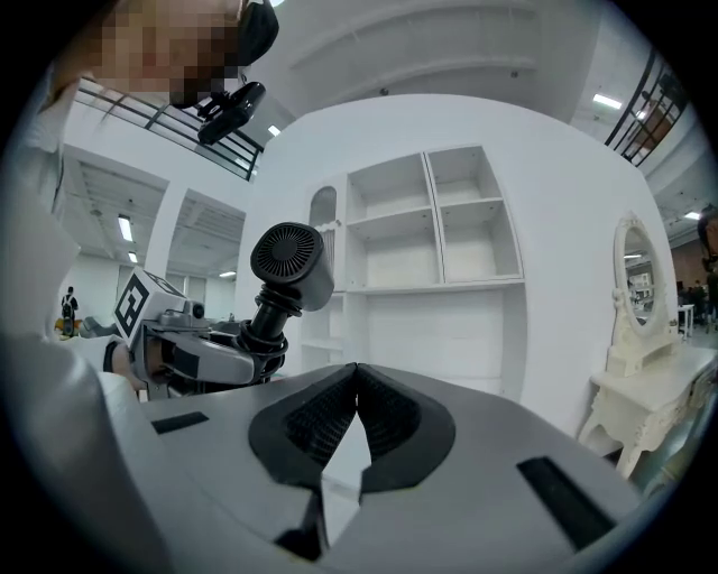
By my estimate, point (469, 191) is 0.78 meters from the camera.
In this image, the depth of point (214, 271) is roughly 4.16 meters.
Measured from the camera, point (434, 287) is 0.59 meters away.
Seen from the camera, point (449, 139) lies at a depth of 0.82 meters.
From where the picture was taken, point (459, 247) is about 0.77 meters away.
